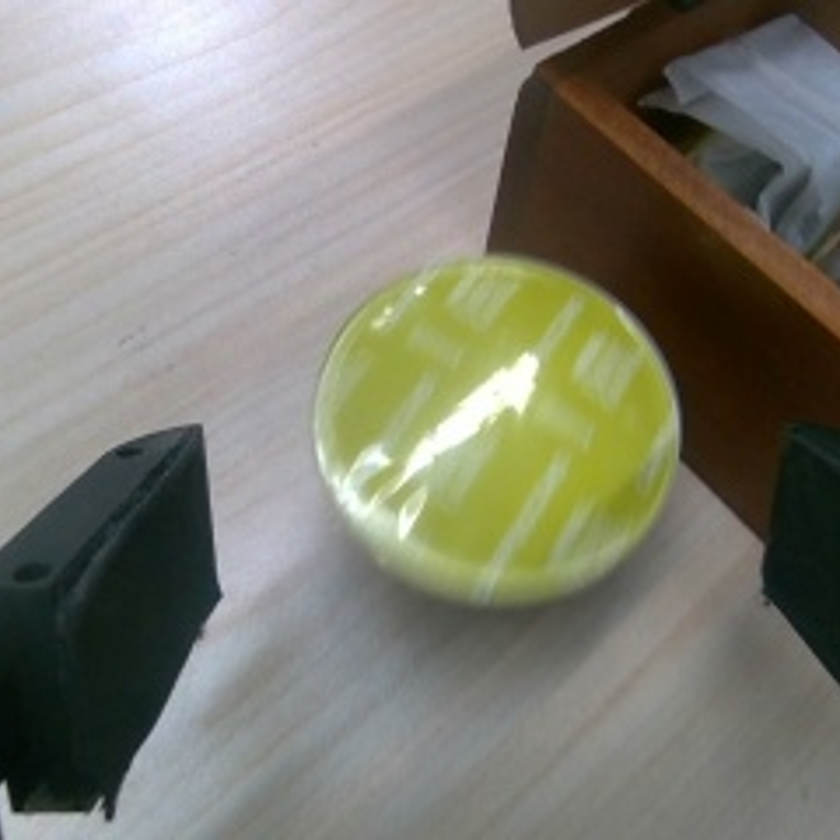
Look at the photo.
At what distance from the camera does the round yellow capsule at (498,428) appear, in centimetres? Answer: 10.8 centimetres
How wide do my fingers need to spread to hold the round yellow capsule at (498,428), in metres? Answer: 0.053 metres
